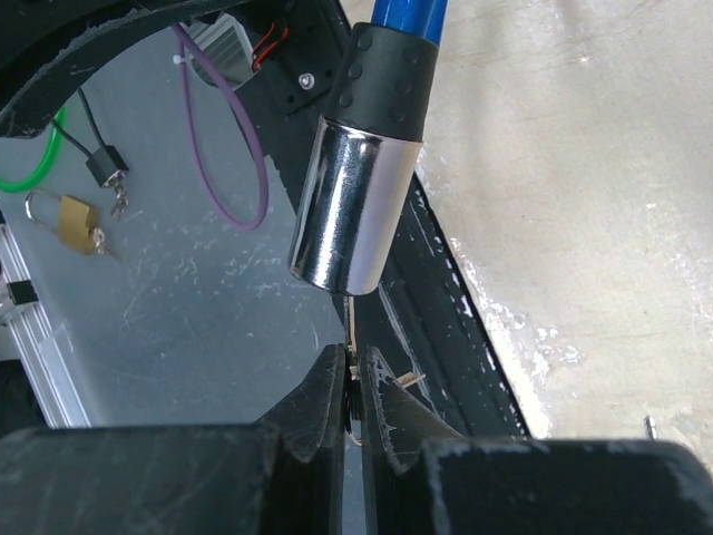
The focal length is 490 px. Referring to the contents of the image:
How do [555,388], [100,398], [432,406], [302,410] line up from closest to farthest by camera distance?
[302,410] → [555,388] → [432,406] → [100,398]

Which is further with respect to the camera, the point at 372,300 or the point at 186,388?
the point at 186,388

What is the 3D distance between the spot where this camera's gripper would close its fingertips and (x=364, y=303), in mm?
267

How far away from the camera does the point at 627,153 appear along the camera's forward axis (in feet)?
1.058

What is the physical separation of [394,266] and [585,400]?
17.8cm

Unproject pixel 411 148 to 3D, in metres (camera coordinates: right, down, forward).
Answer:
(0.012, -0.026, 0.105)

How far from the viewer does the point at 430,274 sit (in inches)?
15.41

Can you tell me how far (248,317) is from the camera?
1.549 feet

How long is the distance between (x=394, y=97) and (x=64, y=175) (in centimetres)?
56.8

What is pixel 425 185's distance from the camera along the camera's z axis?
386mm

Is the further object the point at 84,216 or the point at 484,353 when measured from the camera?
the point at 84,216

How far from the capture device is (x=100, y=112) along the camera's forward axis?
0.512 meters

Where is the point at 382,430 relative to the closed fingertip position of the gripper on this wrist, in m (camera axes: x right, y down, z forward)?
(0.005, -0.002, -0.070)

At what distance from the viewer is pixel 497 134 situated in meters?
0.356

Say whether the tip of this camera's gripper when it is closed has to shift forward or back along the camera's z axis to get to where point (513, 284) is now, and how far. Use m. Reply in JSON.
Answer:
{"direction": "forward", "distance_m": 0.220}

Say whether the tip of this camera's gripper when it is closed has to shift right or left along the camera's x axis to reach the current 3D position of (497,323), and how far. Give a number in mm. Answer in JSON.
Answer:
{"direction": "right", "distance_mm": 111}

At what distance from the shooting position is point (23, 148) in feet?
1.876

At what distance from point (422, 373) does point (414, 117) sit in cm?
32.6

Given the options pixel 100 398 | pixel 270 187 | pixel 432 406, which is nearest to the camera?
pixel 432 406

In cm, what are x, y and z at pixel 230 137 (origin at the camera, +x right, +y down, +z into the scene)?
(-11.7, -12.0, 44.9)

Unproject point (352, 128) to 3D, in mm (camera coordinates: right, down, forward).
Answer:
(-1, -29, 102)

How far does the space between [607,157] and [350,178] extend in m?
0.288

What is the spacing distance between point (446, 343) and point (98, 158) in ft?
1.300

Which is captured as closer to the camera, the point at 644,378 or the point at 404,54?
the point at 404,54

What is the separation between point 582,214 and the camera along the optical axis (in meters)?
0.340

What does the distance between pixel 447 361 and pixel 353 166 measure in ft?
1.039

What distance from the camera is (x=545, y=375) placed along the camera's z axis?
1.207 feet
